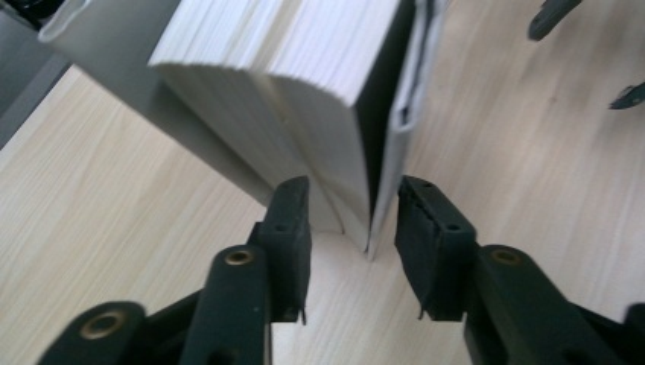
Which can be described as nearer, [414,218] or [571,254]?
[414,218]

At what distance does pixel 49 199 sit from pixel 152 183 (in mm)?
104

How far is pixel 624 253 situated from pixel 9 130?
4.997ft

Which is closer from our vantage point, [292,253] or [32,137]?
[292,253]

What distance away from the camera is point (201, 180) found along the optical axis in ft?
0.93

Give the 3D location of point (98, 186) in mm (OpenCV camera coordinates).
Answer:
(-204, 3, 297)

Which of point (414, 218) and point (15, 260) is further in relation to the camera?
point (15, 260)

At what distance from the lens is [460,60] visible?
11.08 inches

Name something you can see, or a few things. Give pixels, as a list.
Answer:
- book (305, 92)

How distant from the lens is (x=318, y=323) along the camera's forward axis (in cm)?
23.4

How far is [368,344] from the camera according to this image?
224mm

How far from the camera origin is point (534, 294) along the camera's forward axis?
0.06 meters

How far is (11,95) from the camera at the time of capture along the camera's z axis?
1.15 metres

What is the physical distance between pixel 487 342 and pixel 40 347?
0.33 m

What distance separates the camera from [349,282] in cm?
23.9

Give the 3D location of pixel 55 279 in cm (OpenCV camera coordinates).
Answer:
(-22.4, 8.1, 27.4)

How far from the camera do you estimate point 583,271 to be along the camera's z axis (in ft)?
0.71

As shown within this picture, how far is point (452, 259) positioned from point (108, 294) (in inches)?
11.19
